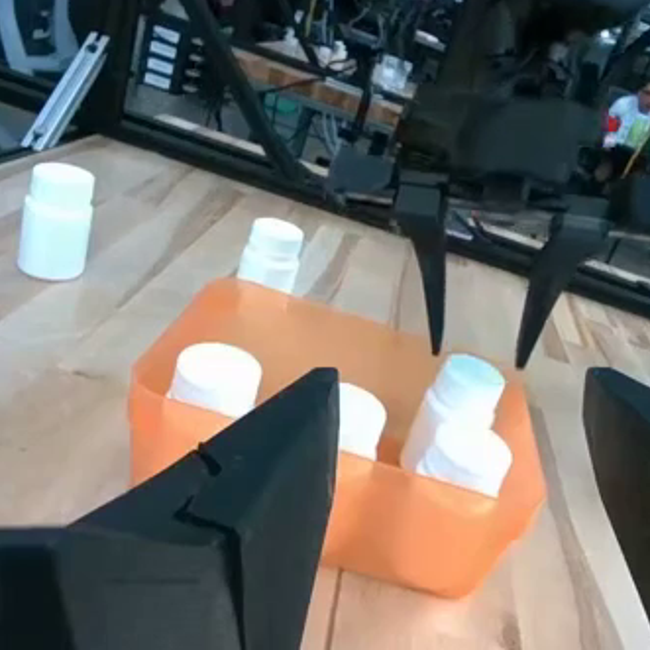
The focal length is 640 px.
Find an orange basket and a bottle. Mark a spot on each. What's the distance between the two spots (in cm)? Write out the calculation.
Orange basket: pixel (423, 533), depth: about 27.8 cm
Bottle: pixel (55, 228), depth: about 40.7 cm
Difference across the image: about 27.6 cm
Depth difference = 40.7 - 27.8 = 12.9 cm
Distance = sqrt(difference across the image^2 + depth difference^2) = sqrt(27.6^2 + 12.9^2) = 30.5 cm
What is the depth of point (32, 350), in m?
0.355
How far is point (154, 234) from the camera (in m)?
0.539
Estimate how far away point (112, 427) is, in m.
0.324
